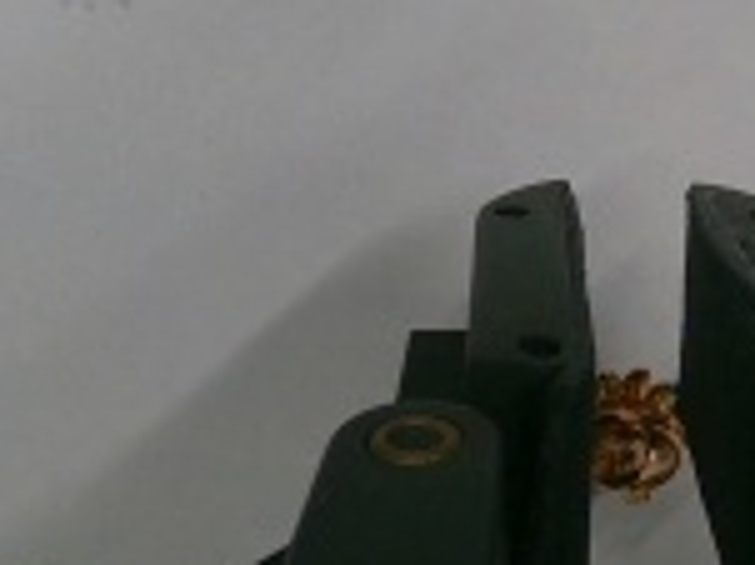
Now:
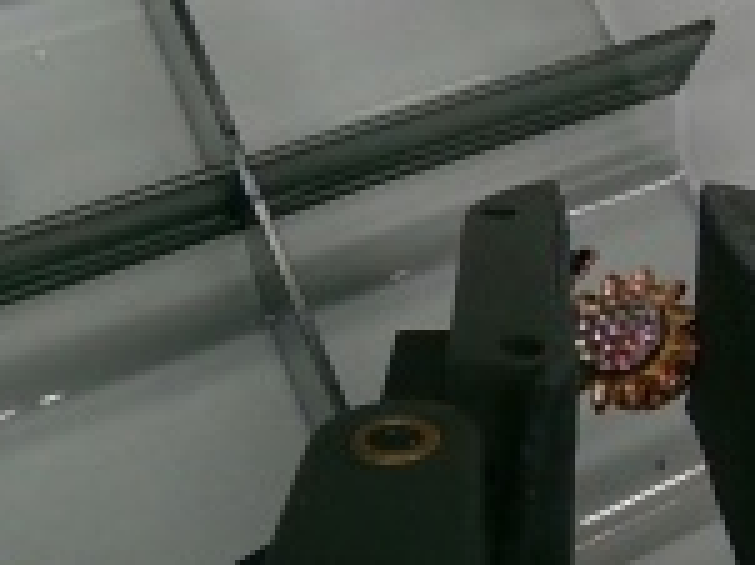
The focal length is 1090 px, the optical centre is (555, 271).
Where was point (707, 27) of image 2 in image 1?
out of view
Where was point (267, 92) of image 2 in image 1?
out of view
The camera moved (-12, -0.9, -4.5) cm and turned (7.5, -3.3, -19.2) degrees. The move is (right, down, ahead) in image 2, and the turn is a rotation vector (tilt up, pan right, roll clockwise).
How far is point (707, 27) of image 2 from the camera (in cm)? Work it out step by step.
Same point in image 1: out of view, so can't triangulate
Depth by eye ≈ 13.5 cm
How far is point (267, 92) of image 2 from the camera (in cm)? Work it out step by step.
Same point in image 1: out of view, so can't triangulate
Depth by eye ≈ 14.4 cm
